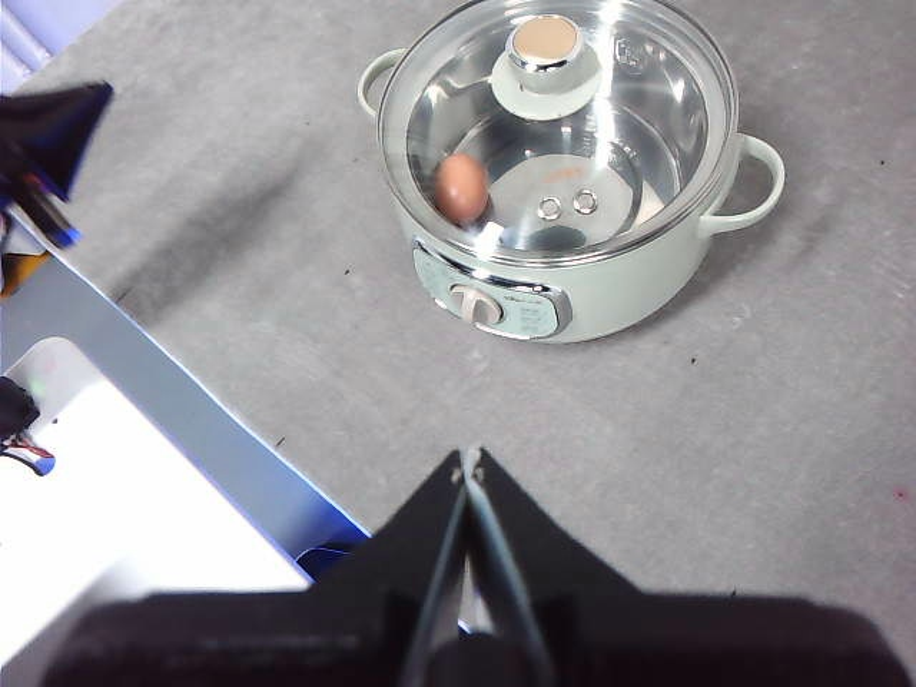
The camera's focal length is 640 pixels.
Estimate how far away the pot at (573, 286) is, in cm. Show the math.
Real size ≈ 23.7 cm
Edge pixels: (409, 241), (729, 65)
Size in pixels = √((729 - 409)² + (241 - 65)²) = 365 px
Distance from the camera = focal length × real size / size in pixels = 640 × 23.7 / 365 = 41.6 cm
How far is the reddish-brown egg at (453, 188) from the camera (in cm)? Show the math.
Real size ≈ 3.9 cm
Edge pixels: (435, 188), (487, 188)
Size in pixels = 487 - 435 = 52 px
Distance from the camera = focal length × real size / size in pixels = 640 × 3.9 / 52 = 48.0 cm
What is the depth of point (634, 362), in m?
0.498
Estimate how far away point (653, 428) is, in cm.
47.6
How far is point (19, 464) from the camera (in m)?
0.533
